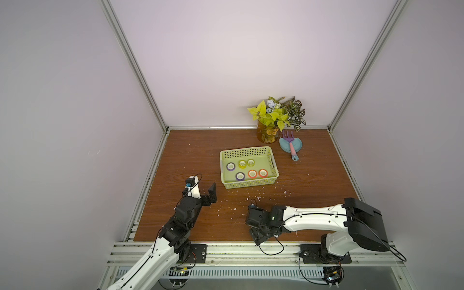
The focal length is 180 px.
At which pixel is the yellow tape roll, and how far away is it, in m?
(242, 163), 1.033 m
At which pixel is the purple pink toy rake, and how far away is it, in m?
(290, 138), 1.166 m
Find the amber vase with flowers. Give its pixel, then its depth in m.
(271, 115), 0.935 m
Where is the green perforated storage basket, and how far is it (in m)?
(239, 168), 1.020 m
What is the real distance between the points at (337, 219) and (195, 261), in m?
0.60
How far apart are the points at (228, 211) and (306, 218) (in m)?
0.46
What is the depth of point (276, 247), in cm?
77.9
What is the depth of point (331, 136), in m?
1.22
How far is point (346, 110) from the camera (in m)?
1.10
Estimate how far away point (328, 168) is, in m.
1.03
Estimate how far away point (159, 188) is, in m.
0.96
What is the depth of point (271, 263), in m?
0.74
